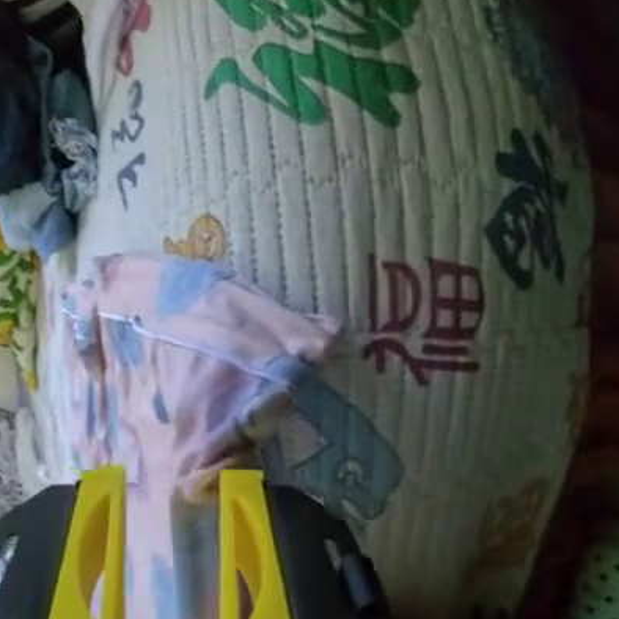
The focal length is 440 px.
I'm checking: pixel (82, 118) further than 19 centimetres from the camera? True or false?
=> True
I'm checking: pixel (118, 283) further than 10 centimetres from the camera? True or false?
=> True
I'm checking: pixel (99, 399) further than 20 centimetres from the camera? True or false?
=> True
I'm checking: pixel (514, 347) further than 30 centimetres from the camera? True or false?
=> False
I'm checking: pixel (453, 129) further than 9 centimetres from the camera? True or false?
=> True
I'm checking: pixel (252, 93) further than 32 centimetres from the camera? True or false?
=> False
